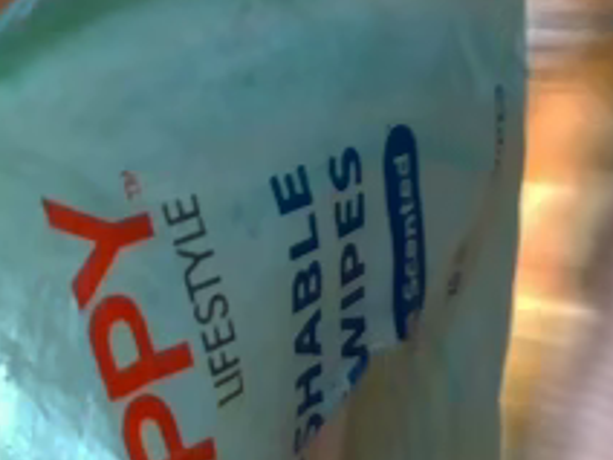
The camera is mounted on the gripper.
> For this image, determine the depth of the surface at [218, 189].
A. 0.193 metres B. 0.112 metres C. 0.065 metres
C.
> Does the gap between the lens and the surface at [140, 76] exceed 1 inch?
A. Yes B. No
A.
